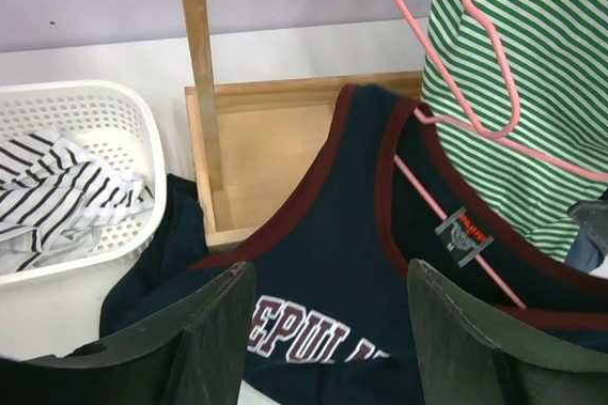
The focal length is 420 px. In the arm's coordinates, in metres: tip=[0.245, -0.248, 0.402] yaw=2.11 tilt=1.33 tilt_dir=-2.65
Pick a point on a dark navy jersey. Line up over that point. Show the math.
Dark navy jersey: pixel (330, 339)
Where the gripper would land: (273, 369)
Gap right in the image ≈ 0.054 m
Gap up in the image ≈ 0.027 m
Image right, in the arm's axes = (cos(yaw), sin(yaw)) = (cos(2.11), sin(2.11)) = (-0.513, 0.858)
Image up, in the arm's axes = (-sin(yaw), cos(yaw)) = (-0.858, -0.513)
Move = gap right × image right + gap up × image up = 0.054 × (-0.513, 0.858) + 0.027 × (-0.858, -0.513) = (-0.051, 0.032) m
Target = tip + move = (0.245, -0.248) + (-0.051, 0.032) = (0.194, -0.216) m
Length of the move = √((-0.051)² + 0.032²) = 0.060 m
Lined up already (within 0.02 m)? 0.060 ≥ 0.02, so no
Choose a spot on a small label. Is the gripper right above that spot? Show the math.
Small label: pixel (464, 237)
Where the gripper would land: (273, 369)
Gap right in the image ≈ 0.149 m
Gap up in the image ≈ 0.097 m
Image right, in the arm's axes = (cos(yaw), sin(yaw)) = (cos(2.11), sin(2.11)) = (-0.513, 0.858)
Image up, in the arm's axes = (-sin(yaw), cos(yaw)) = (-0.858, -0.513)
Move = gap right × image right + gap up × image up = 0.149 × (-0.513, 0.858) + 0.097 × (-0.858, -0.513) = (-0.160, 0.078) m
Target = tip + move = (0.245, -0.248) + (-0.160, 0.078) = (0.085, -0.170) m
Length of the move = √((-0.160)² + 0.078²) = 0.178 m
Lined up (within 0.02 m)? 0.178 ≥ 0.02, so no
